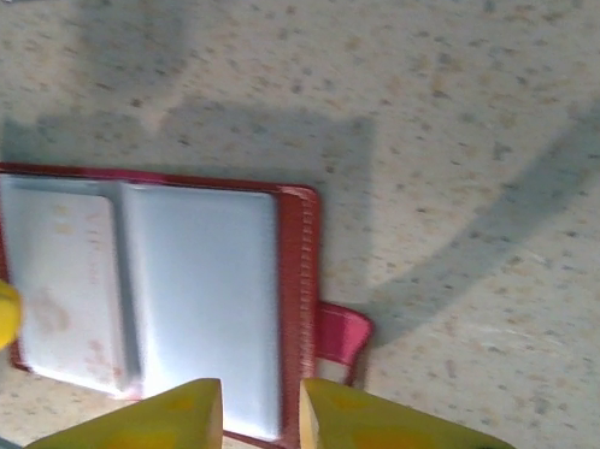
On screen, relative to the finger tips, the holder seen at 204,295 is higher.
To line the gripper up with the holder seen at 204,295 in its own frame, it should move 19 millimetres left and 25 millimetres down.
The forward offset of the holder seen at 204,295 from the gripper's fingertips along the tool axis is 73 millimetres.
